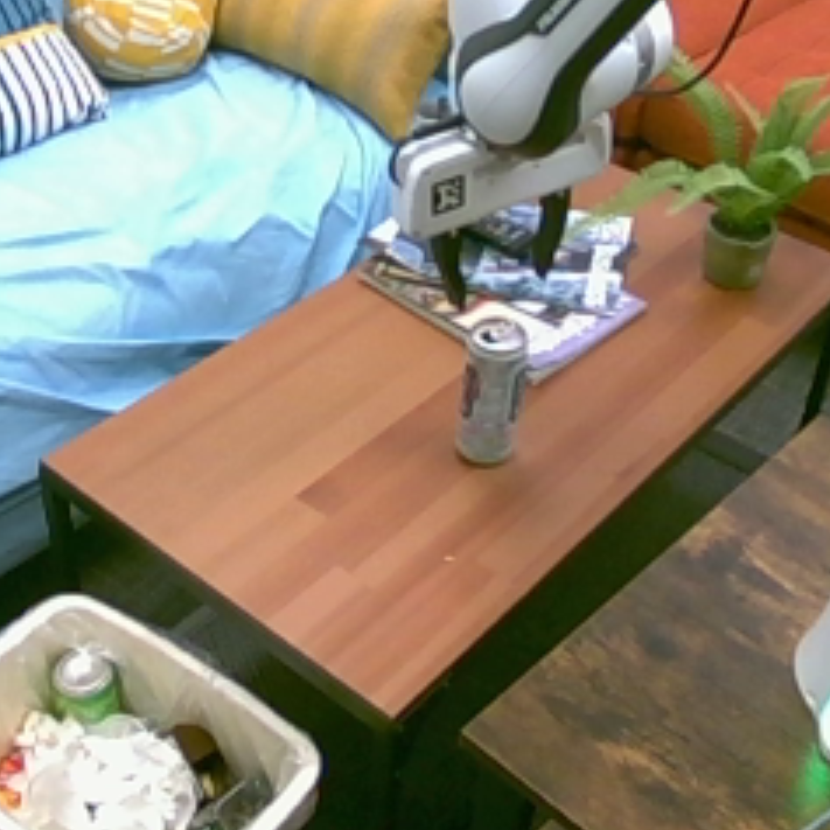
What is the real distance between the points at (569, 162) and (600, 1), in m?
0.310
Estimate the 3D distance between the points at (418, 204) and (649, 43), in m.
0.228
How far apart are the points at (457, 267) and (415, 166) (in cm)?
12.1
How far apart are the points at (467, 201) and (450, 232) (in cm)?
3.4
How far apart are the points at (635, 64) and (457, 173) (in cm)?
19.0
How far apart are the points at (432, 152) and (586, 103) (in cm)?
18.2
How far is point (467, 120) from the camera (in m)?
0.976
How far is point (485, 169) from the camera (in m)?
1.138
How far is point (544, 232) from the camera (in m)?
1.221
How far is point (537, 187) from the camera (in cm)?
117.1
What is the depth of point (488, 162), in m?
1.136
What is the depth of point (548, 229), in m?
1.214
